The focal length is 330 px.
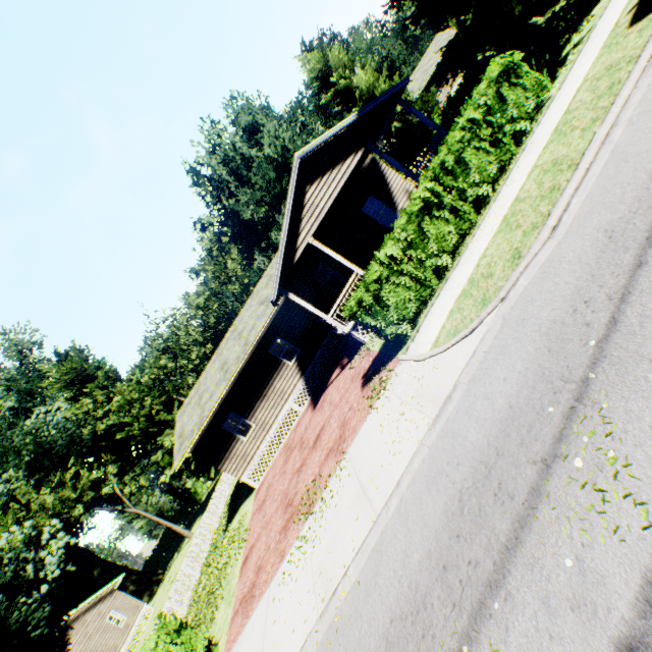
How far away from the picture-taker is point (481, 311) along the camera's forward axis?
673cm

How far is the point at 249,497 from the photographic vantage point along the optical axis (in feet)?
63.9

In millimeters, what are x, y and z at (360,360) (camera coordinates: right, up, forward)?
(1441, -1441, 13766)

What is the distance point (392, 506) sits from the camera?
590cm

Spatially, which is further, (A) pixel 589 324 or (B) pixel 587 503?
(A) pixel 589 324

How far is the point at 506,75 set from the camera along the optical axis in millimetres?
10180

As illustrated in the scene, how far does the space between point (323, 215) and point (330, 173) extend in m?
1.86

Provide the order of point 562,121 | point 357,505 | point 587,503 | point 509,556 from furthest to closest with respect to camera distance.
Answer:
1. point 562,121
2. point 357,505
3. point 509,556
4. point 587,503

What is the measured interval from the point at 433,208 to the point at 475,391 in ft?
21.2

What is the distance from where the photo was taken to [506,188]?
9.19m

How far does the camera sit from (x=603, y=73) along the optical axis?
766 cm

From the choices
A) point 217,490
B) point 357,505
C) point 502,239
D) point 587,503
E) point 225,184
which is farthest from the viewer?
point 225,184

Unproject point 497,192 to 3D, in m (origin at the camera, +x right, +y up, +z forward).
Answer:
(5.10, 3.98, 9.68)

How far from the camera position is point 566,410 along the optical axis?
3.86 metres

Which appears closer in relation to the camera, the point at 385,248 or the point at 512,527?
the point at 512,527

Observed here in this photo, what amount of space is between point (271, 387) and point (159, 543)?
6558 cm

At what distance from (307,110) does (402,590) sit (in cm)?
6495

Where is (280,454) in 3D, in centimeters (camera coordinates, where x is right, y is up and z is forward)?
(-250, -710, 1795)

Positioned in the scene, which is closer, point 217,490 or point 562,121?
point 562,121

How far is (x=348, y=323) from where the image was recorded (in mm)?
14336

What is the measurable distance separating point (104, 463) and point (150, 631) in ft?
77.1

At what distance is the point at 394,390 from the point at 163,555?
254 ft

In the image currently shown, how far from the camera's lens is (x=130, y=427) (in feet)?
125
